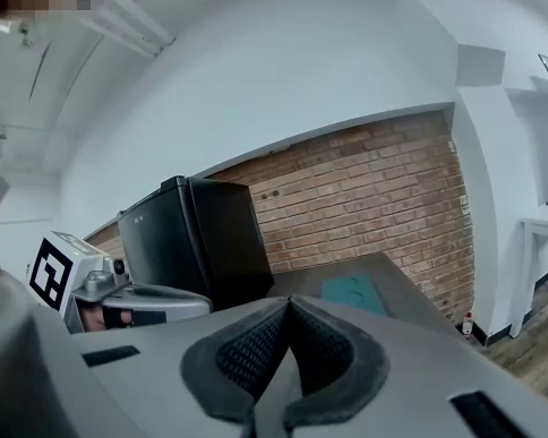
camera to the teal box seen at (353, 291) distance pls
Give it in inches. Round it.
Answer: 17 in
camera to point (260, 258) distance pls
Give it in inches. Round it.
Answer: 28 in
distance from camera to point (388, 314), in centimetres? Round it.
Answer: 36 cm
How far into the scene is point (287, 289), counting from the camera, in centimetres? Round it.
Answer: 72 cm
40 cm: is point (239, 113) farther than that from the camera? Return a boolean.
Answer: True
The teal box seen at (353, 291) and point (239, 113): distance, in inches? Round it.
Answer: 38 in
